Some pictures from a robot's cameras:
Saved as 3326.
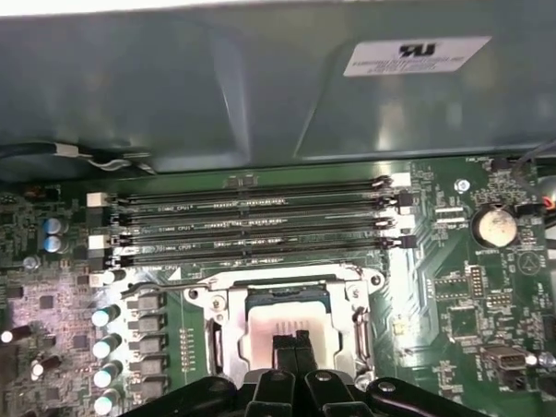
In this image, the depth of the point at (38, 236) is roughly 18.5 centimeters.
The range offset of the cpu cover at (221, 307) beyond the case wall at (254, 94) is 7.6 centimeters.
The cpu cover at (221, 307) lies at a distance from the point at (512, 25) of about 15.7 centimeters.
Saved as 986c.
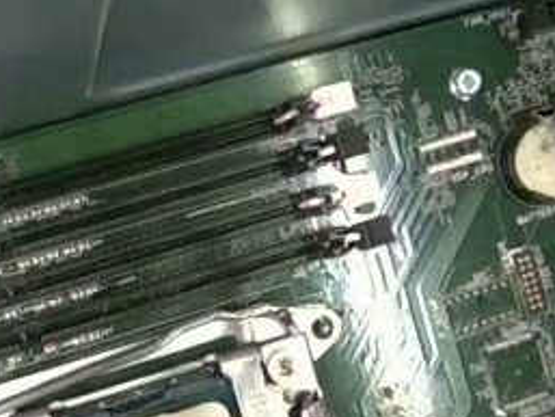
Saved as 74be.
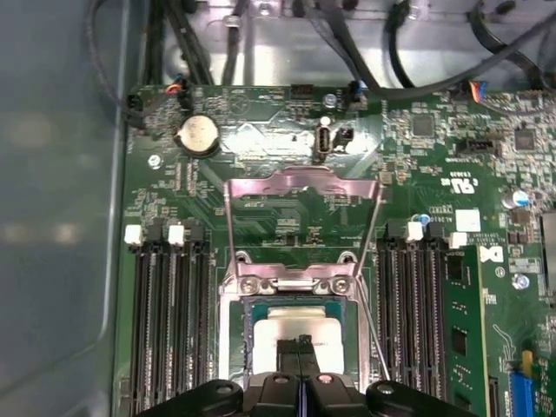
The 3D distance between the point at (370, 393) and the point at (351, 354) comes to 7.2 centimeters.
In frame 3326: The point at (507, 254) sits 19.7 centimeters from the camera.
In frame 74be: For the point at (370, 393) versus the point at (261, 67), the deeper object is the point at (261, 67).
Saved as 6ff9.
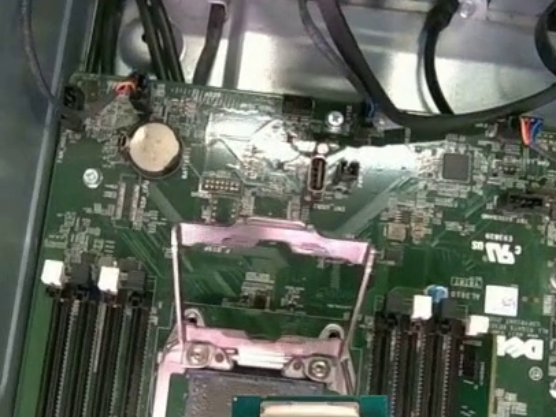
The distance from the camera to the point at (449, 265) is 21.8 centimeters.
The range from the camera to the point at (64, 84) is 22.4 centimeters.
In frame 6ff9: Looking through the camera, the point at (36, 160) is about 21.0 centimeters away.
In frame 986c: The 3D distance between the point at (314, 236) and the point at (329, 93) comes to 3.3 centimeters.
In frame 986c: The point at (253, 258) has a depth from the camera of 20.0 centimeters.
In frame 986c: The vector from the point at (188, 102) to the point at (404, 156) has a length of 5.4 centimeters.
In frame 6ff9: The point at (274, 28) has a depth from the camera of 25.0 centimeters.
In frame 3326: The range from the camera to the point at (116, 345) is 18.1 centimeters.
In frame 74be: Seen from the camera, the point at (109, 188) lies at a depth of 17.2 centimeters.
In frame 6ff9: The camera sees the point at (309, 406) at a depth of 15.2 centimeters.
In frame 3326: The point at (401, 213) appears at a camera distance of 18.0 centimeters.
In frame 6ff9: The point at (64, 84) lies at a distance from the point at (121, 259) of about 7.5 centimeters.
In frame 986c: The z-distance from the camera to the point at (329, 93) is 19.1 centimeters.
